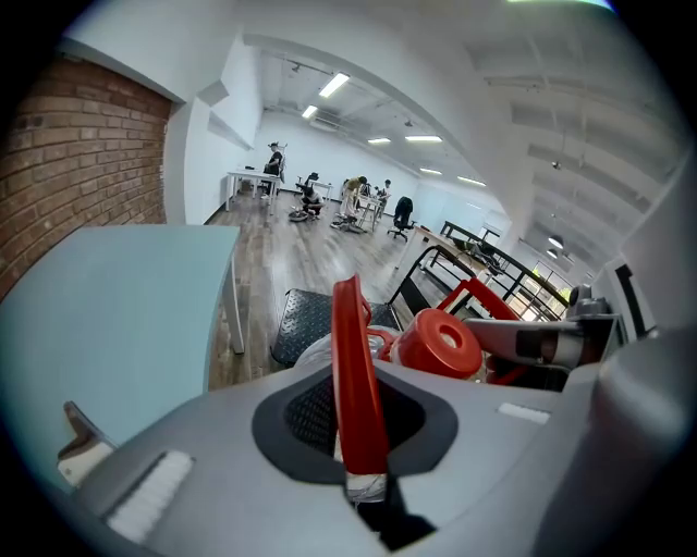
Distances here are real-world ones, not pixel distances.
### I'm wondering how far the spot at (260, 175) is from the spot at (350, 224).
approximately 2.09 metres

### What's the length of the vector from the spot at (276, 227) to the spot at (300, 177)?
approximately 4.29 metres

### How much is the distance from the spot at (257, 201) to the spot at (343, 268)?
approximately 3.30 metres

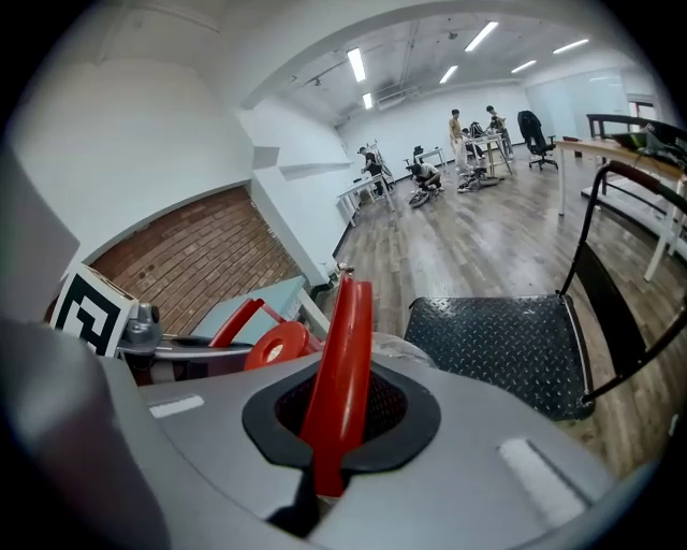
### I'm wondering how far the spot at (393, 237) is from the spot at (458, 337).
approximately 1.68 metres

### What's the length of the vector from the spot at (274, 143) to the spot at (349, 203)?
approximately 2.82 metres

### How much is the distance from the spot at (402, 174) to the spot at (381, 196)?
approximately 1.91 metres

